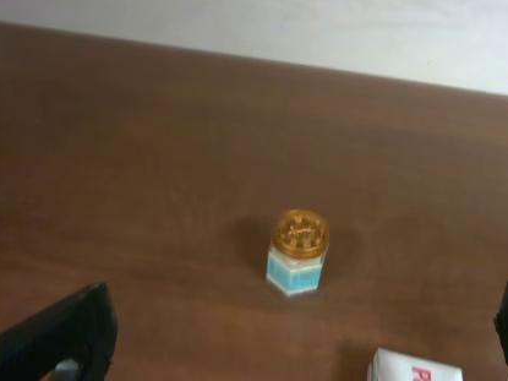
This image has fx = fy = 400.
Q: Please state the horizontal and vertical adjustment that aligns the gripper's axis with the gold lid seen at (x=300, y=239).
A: left 7 mm and down 93 mm
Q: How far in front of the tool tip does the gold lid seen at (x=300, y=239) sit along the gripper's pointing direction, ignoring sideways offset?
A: 147 mm
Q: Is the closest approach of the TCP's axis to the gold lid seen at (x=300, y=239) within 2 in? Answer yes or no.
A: no
